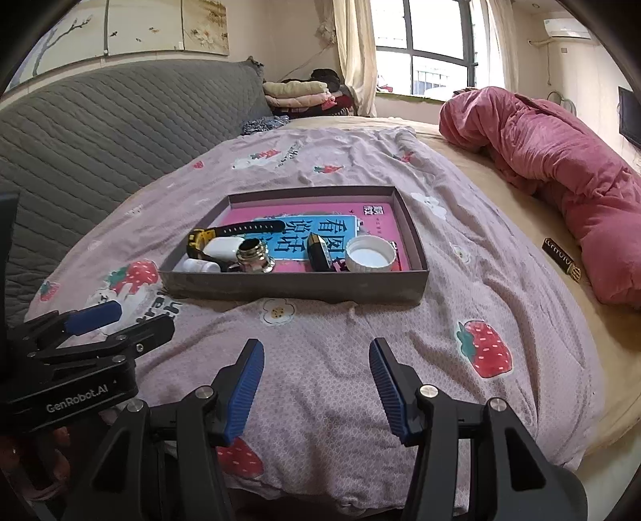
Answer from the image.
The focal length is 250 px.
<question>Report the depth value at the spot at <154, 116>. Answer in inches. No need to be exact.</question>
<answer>25 inches.</answer>
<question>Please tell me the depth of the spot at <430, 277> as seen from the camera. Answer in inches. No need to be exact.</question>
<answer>10 inches.</answer>
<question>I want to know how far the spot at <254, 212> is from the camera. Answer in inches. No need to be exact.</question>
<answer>16 inches.</answer>
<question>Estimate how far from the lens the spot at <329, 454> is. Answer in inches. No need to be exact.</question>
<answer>6 inches.</answer>
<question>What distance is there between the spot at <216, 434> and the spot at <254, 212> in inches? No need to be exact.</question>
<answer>15 inches.</answer>
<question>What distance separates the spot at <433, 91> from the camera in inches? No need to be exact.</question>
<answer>95 inches.</answer>
